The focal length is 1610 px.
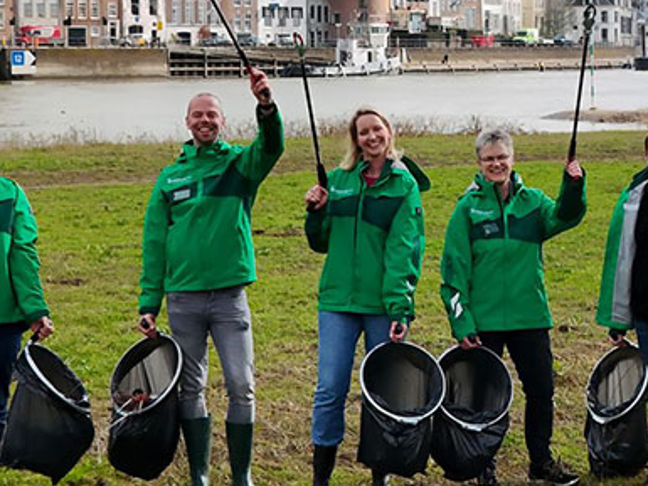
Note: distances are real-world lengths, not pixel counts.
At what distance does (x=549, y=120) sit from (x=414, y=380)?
4039cm

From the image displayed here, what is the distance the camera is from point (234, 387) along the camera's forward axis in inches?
287

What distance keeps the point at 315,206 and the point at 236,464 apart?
4.05 feet

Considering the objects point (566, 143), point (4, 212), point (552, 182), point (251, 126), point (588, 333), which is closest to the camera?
point (4, 212)

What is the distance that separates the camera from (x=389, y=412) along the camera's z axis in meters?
6.99

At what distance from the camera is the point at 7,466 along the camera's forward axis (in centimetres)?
702

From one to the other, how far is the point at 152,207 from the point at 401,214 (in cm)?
112

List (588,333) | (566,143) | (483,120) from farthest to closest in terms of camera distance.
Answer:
(483,120)
(566,143)
(588,333)

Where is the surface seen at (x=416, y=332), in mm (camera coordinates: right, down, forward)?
(643, 620, 11184)

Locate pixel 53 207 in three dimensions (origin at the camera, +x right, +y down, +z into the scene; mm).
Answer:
(-3213, -419, 19074)

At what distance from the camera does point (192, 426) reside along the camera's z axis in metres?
7.26

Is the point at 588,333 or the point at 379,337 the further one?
the point at 588,333

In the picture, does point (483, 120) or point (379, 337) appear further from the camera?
point (483, 120)

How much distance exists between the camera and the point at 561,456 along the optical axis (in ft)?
26.8

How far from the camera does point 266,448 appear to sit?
8.29m

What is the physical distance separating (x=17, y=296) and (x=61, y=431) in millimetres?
611

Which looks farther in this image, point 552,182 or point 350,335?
point 552,182

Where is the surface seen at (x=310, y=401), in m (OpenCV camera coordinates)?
(-0.08, 0.91, 9.26)

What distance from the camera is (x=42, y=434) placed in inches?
273

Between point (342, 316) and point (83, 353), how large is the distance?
12.5 ft

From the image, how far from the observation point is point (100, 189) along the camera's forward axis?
2120 cm

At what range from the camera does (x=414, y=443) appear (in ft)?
22.9

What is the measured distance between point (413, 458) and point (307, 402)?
231 centimetres
